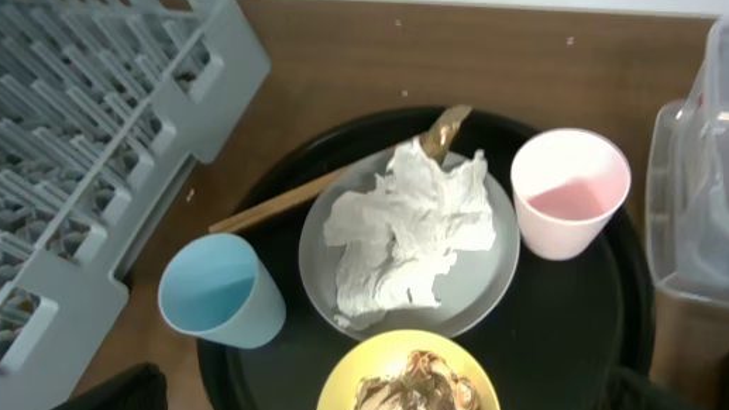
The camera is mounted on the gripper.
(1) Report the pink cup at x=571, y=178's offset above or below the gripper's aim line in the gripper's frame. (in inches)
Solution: down: 1.8
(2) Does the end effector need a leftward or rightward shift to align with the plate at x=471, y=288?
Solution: right
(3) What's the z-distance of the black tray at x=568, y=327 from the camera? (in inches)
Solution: 13.6
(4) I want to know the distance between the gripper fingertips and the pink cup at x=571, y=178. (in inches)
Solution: 12.1
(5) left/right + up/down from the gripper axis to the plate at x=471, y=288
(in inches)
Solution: right: 2.8, then down: 5.2
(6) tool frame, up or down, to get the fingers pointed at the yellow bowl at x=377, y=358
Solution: down
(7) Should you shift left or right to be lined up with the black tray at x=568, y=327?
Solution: right
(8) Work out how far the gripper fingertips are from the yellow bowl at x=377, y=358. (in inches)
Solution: 9.6
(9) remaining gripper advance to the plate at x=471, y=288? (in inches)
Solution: 9.6
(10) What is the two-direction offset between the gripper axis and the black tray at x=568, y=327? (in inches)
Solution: right: 5.6, then down: 5.7
